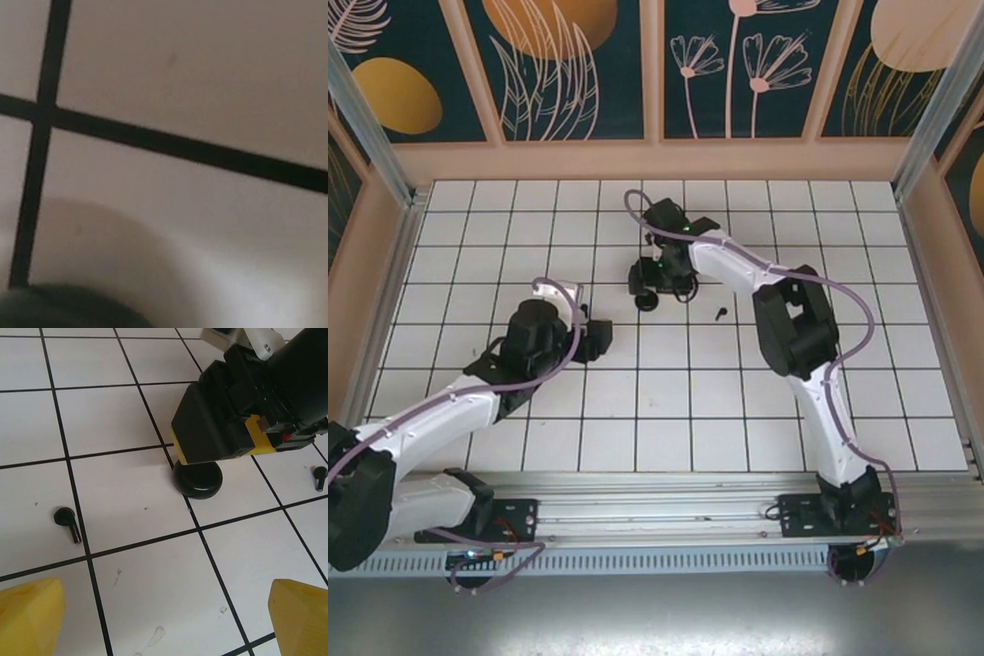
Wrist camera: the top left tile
The z-distance from the camera to the surface at (130, 97) is 104 millimeters.
The camera sees the surface at (189, 254) at a depth of 108 millimeters.
Going straight from the surface at (205, 105) to the surface at (130, 97) covers 13 millimeters.
From the lens, the surface at (72, 109) is about 107 millimeters away.
Looking through the camera, the surface at (205, 105) is about 102 millimeters away.
The camera depth at the surface at (108, 289) is 112 millimeters.
Measured in 3D, the distance from the surface at (189, 254) to the surface at (296, 267) is 17 millimeters.
In this image, the depth of the surface at (296, 267) is roughly 104 millimeters.
